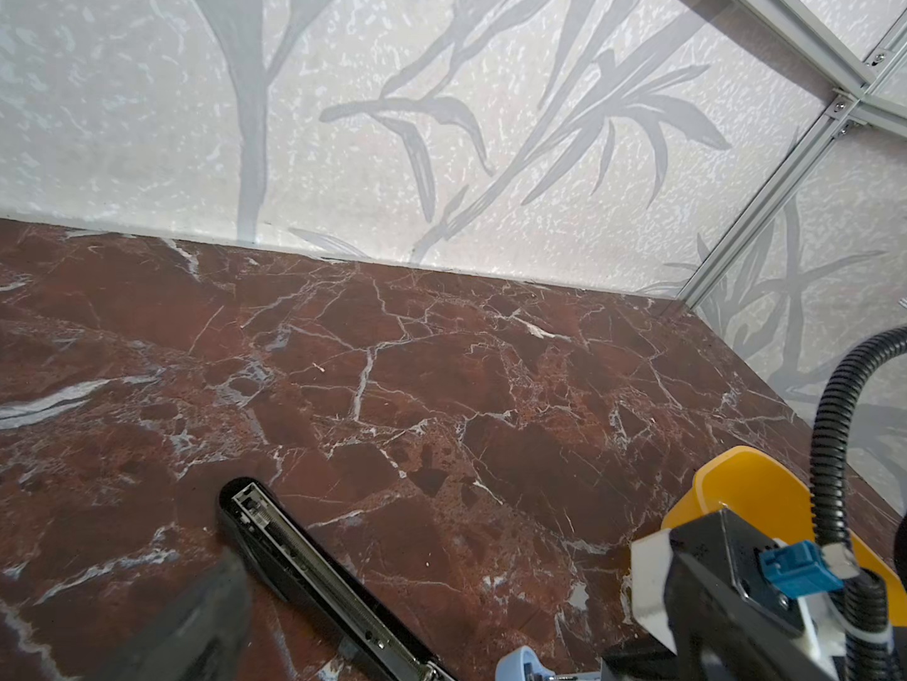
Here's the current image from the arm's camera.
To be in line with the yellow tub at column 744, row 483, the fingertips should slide 284 mm to the right.
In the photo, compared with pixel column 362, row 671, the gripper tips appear higher.
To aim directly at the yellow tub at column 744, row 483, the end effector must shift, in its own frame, down.
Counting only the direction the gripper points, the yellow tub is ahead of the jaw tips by 244 mm.
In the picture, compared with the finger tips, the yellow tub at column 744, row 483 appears higher.
